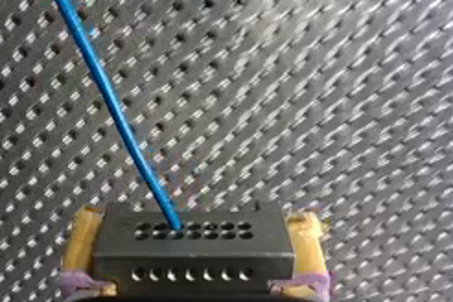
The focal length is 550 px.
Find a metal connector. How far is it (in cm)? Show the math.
Position in the image: (192, 247)
Endpoints: (92, 249), (291, 249)
Size in the image = 291 - 92 = 199 px
Actual size ≈ 4.1 cm
Distance from the camera = focal length * actual size / size in the image = 550 * 4.1 / 199 = 11.3 cm
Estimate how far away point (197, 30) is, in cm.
35.1
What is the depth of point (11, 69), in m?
0.357
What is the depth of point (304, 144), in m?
0.390
